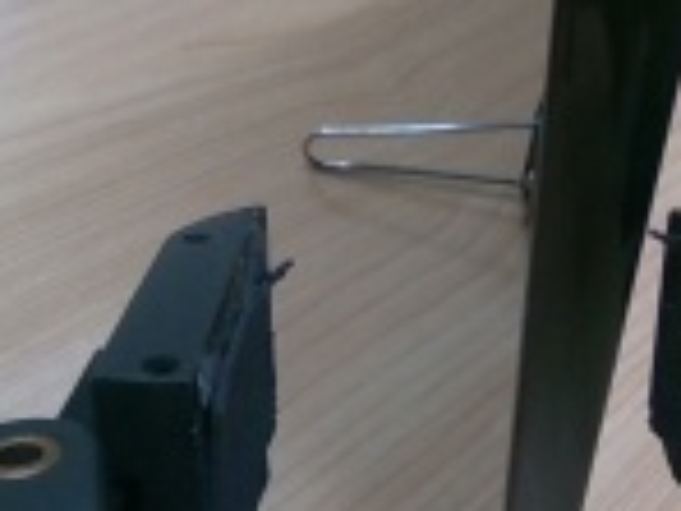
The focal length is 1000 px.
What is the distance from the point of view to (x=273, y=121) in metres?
0.310

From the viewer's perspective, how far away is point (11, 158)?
27.7cm

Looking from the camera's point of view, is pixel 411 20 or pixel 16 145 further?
pixel 411 20

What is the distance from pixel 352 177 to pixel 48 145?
0.088 m

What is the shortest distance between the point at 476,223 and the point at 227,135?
3.13 inches

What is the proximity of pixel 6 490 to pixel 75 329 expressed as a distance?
18.7 centimetres

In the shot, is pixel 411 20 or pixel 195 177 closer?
pixel 195 177

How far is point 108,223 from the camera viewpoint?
10.70 inches

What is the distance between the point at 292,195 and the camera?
0.294 meters

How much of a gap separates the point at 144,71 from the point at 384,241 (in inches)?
3.60

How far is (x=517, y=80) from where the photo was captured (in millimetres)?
349

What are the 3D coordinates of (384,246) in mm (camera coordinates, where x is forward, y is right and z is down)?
(290, 13, -3)

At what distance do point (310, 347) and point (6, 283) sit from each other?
79mm

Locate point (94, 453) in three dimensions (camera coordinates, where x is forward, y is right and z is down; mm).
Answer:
(72, -18, 14)

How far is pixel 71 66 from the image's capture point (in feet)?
0.996

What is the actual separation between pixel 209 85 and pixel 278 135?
28 mm

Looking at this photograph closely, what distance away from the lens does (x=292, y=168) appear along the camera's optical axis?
0.982ft

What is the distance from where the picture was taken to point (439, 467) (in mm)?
250

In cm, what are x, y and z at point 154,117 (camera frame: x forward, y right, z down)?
(29.9, -5.5, -4.1)

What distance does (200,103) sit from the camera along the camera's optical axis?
307mm
